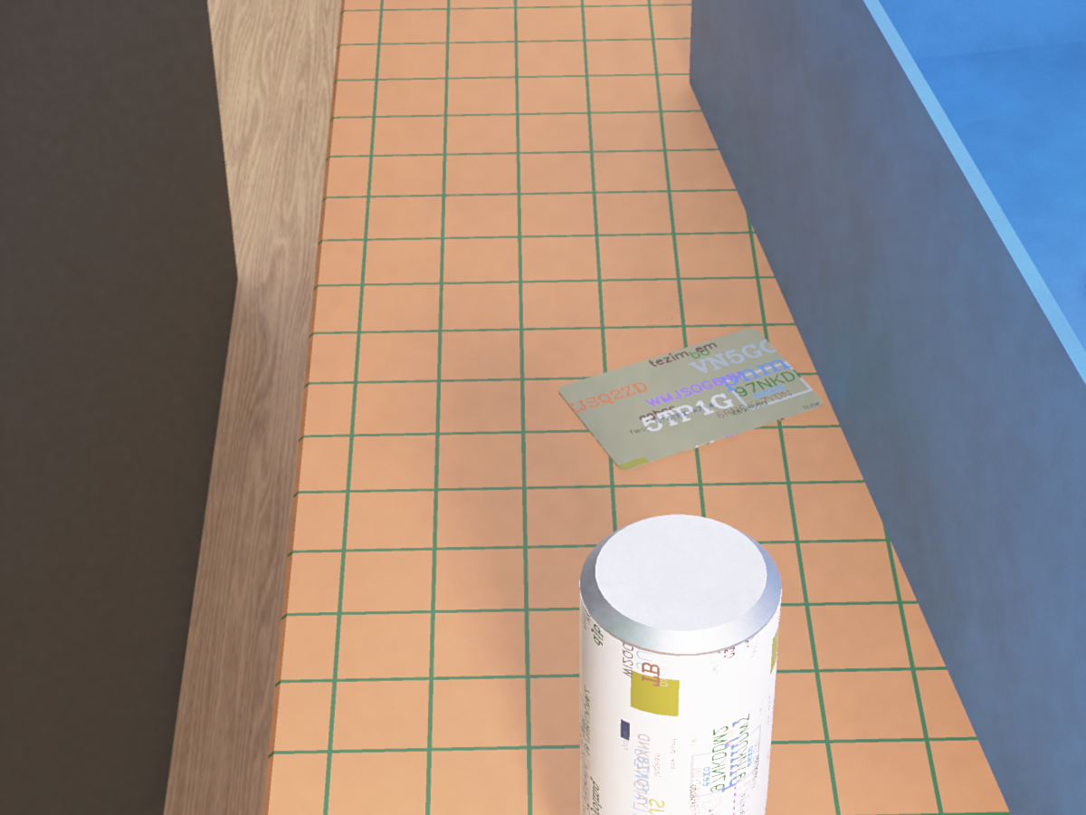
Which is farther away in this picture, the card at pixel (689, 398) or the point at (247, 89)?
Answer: point at (247, 89)
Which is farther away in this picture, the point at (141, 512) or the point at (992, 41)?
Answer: point at (141, 512)
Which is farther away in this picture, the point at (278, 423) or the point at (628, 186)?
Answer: point at (278, 423)
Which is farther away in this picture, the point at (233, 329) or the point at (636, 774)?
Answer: point at (233, 329)
